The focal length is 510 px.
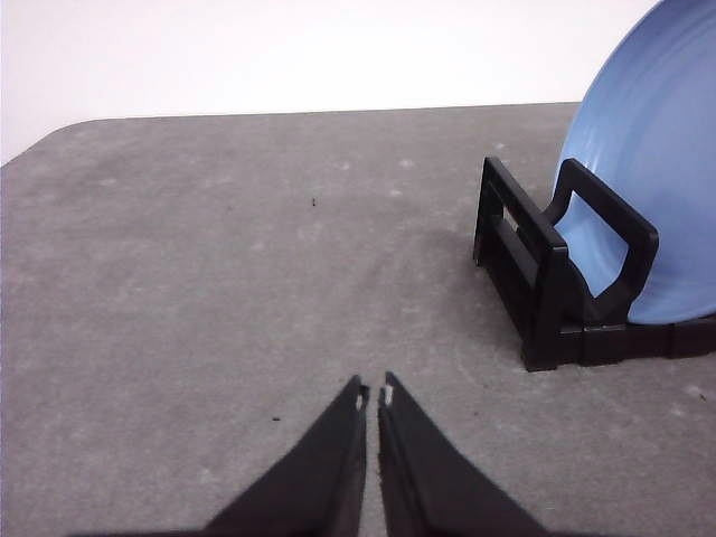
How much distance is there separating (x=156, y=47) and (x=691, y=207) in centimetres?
63.3

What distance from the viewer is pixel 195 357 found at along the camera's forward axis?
0.979ft

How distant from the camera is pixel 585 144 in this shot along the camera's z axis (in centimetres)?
36.3

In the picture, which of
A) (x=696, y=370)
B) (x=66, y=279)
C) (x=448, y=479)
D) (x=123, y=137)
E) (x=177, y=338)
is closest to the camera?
(x=448, y=479)

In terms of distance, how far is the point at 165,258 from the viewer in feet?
1.279

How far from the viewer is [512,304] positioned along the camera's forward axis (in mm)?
314

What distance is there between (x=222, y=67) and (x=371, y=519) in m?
0.613

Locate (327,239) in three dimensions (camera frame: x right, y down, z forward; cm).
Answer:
(-3.6, -2.2, 40.7)

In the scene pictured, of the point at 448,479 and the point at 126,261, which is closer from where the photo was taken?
the point at 448,479

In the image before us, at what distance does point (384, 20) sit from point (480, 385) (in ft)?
1.729

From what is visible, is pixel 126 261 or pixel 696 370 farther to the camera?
pixel 126 261

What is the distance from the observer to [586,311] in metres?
0.282

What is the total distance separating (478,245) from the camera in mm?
366

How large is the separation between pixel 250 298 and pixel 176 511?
0.497 feet

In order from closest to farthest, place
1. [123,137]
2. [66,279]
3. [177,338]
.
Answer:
[177,338] < [66,279] < [123,137]

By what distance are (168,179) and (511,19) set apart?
0.462m

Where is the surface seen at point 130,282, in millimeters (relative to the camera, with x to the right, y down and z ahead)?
(-172, 11, 364)

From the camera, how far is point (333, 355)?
29.7 cm

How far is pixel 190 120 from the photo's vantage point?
0.681 m

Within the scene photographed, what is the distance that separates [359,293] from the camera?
34.7 cm

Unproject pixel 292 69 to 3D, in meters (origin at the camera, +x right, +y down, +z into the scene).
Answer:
(-0.105, -0.260, 0.671)

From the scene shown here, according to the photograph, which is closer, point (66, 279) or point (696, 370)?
point (696, 370)

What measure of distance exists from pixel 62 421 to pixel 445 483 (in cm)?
25.5
